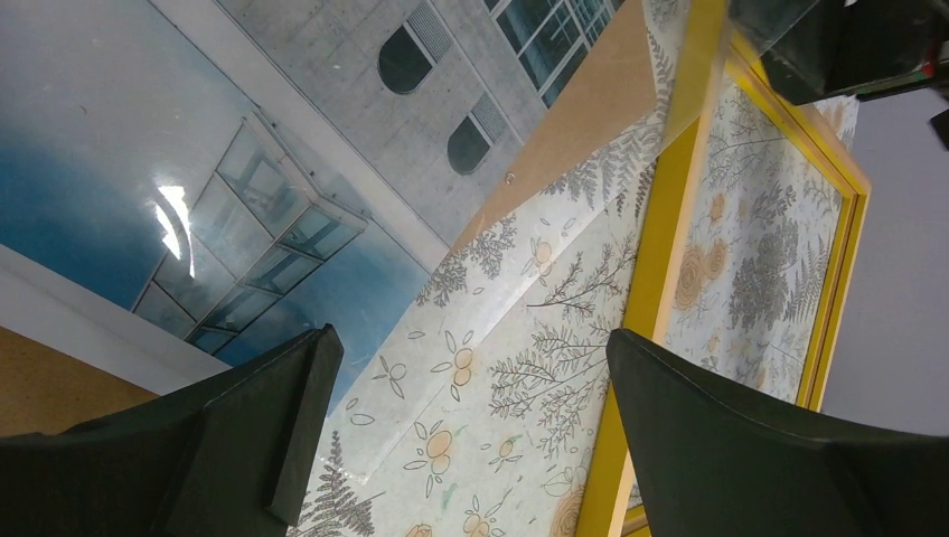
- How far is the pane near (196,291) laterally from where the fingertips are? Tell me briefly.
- It's 3 inches left.
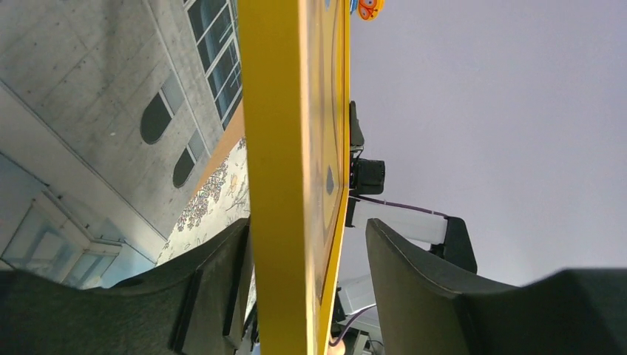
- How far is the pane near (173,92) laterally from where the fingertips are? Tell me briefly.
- It's 2 inches left.
